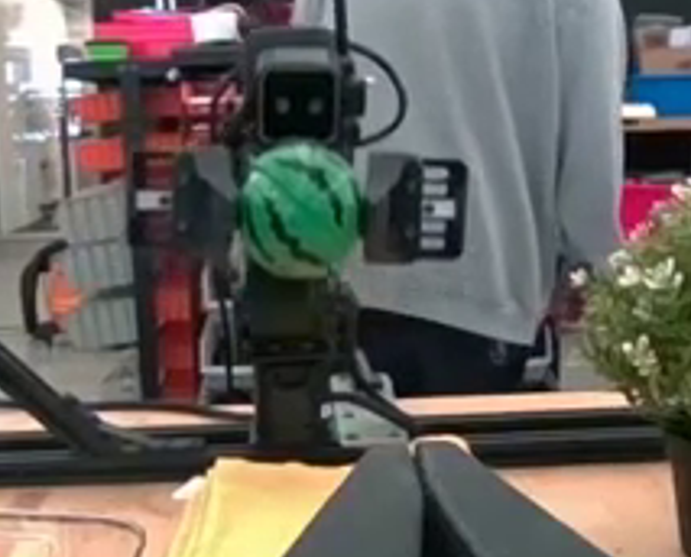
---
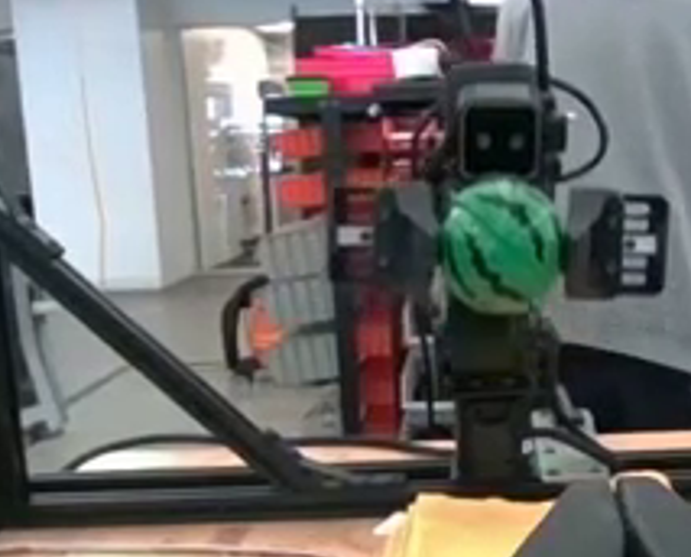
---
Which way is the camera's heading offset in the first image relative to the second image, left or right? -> right
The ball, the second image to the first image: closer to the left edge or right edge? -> left edge
